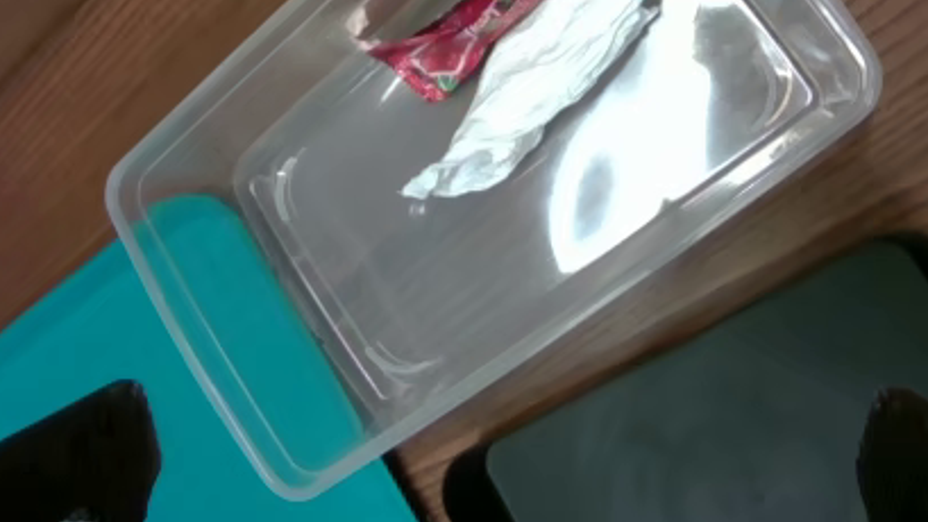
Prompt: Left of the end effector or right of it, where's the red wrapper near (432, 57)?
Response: left

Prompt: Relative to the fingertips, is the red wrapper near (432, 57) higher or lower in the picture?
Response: higher

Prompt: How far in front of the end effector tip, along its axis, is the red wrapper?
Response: 30.2cm

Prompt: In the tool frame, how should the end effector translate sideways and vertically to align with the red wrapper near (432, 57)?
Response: 3.9cm left and 4.4cm down

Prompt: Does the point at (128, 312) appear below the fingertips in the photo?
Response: no

